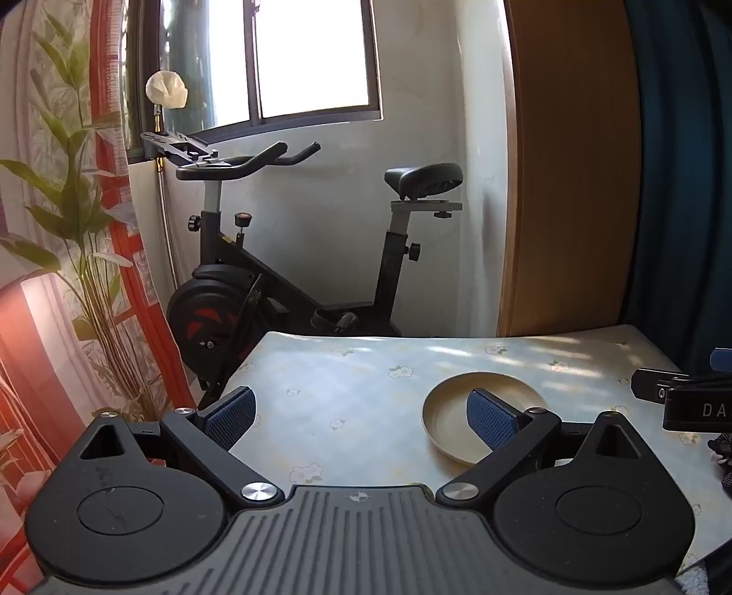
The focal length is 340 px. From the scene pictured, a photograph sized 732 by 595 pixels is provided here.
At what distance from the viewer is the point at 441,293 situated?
4.526 ft

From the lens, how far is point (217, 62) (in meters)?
1.175

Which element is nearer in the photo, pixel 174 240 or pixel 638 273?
pixel 638 273

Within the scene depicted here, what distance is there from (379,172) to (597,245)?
0.872m

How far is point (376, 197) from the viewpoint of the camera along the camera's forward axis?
1291mm

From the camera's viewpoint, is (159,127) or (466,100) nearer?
(466,100)

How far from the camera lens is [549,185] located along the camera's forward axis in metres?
0.558

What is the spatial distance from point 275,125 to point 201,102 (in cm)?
43.6

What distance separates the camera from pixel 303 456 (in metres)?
0.449

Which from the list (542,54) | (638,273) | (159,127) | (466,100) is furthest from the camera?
(159,127)

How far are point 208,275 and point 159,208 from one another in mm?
467

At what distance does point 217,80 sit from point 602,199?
1565 mm

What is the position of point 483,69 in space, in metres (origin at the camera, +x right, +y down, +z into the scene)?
(0.343, -0.674, 0.745)

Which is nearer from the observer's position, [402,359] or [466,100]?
[402,359]

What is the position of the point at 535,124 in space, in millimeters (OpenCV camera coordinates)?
(327, -349, 518)

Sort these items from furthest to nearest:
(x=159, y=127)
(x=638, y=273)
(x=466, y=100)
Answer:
1. (x=159, y=127)
2. (x=466, y=100)
3. (x=638, y=273)

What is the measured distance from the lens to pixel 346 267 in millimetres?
1431

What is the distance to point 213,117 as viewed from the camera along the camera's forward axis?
4.230 ft

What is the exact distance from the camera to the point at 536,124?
0.518 meters

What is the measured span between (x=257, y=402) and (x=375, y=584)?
561 mm

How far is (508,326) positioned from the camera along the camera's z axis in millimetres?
689

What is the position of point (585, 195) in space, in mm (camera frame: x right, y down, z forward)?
(453, -231, 557)

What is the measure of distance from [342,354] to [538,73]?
2.266 ft
